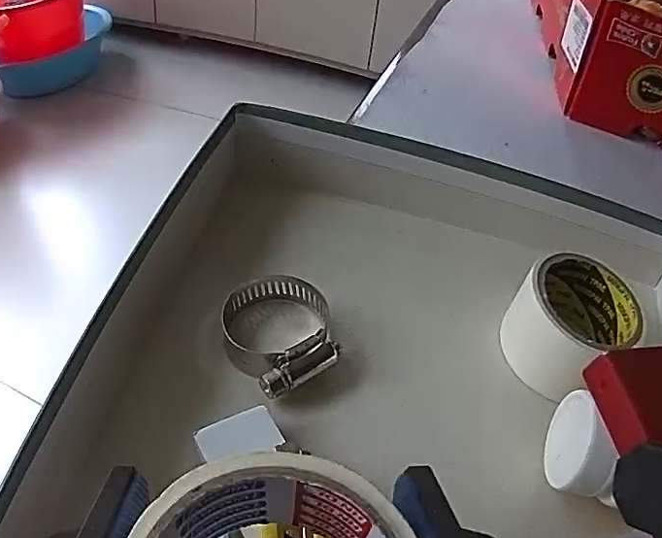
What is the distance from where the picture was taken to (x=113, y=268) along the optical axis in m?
0.921

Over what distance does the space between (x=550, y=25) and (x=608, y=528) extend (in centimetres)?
36.9

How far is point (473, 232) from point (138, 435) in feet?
0.520

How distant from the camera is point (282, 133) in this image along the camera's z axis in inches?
9.41

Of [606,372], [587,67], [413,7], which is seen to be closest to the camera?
[606,372]

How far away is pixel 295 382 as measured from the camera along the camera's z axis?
176 mm

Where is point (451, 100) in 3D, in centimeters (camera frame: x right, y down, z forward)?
(7.2, -9.9, 33.7)

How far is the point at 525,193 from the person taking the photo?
234mm

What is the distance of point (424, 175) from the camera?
23.9 cm

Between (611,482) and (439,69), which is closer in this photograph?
(611,482)

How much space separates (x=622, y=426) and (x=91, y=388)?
137mm

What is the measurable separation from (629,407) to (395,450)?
0.254 ft

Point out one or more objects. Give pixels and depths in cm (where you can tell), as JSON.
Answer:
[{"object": "white tape roll", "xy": [572, 325]}, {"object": "flat red box", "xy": [654, 408], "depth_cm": 11.8}, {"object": "shallow white tray", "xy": [438, 174], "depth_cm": 23.8}, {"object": "metal hose clamp", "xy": [281, 336], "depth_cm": 19.2}, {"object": "white bottle", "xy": [576, 455], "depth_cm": 15.4}, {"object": "grey bench", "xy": [479, 79], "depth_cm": 36.4}]

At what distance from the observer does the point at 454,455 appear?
0.174 m

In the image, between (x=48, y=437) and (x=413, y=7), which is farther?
(x=413, y=7)

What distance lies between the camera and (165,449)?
16.3 cm

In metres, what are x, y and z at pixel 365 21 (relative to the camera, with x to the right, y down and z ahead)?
(0.083, -0.539, 1.224)

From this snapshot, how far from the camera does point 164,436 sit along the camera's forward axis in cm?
16.7
